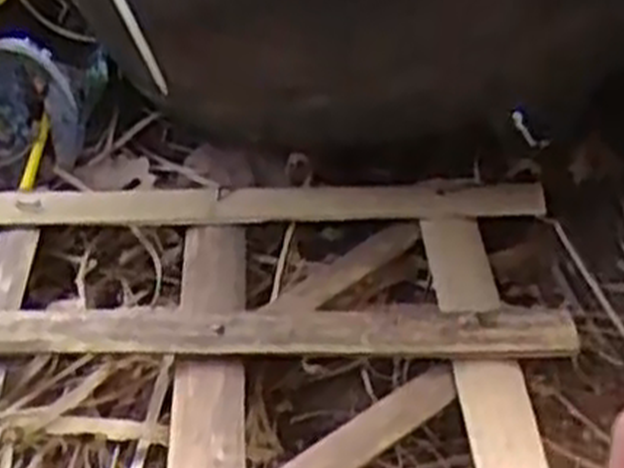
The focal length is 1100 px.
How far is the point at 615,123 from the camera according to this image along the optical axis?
662 mm

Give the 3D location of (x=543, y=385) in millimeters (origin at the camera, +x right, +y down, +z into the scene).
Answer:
(120, 79, 572)

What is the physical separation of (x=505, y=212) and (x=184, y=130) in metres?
0.21

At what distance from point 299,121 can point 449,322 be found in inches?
5.45

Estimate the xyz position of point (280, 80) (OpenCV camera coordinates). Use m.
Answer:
(-0.016, -0.078, 0.563)

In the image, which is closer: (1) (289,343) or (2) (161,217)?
(1) (289,343)

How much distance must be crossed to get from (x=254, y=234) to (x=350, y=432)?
170 millimetres

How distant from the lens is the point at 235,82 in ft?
1.89

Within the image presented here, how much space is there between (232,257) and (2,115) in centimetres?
18.4

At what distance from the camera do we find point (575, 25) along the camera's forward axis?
0.52 meters

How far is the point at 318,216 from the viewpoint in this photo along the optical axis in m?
0.62

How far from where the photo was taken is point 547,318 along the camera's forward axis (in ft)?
1.75

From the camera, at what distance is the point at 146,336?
519 mm

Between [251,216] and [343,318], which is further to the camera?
[251,216]

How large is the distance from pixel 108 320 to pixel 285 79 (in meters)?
0.15

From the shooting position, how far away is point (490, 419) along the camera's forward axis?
0.50m

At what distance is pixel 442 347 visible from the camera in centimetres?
52.4

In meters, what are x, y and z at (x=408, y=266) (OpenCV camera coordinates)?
(0.054, 0.018, 0.617)

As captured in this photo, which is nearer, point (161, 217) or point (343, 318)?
point (343, 318)

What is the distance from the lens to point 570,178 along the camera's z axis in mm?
702

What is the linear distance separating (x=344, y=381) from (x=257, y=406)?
5.1cm
